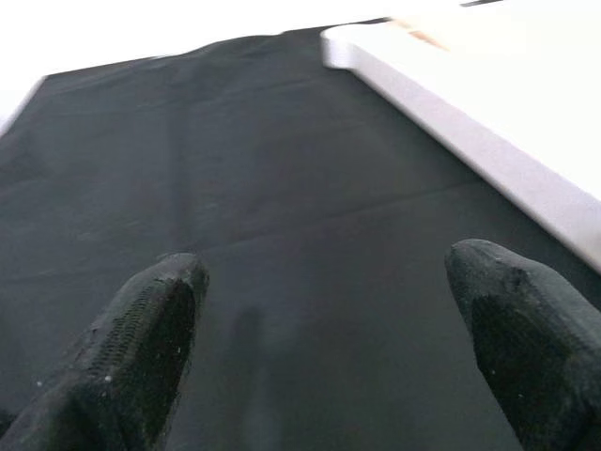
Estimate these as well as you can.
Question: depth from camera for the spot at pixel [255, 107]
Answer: 0.383 m.

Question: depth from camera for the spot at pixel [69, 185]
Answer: 0.312 m.

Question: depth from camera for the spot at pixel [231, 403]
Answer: 0.164 m.

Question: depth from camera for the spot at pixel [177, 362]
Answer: 0.078 m.

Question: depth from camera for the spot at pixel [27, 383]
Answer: 0.182 m.

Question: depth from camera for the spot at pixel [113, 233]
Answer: 0.258 m.

